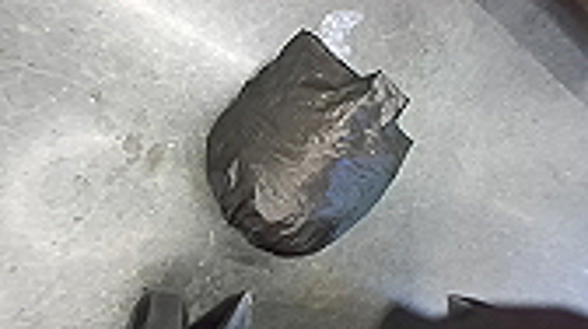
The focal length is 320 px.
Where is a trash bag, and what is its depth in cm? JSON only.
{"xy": [309, 141], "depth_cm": 42.5}
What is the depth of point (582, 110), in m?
1.128
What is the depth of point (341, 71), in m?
0.456
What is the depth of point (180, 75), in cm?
55.7
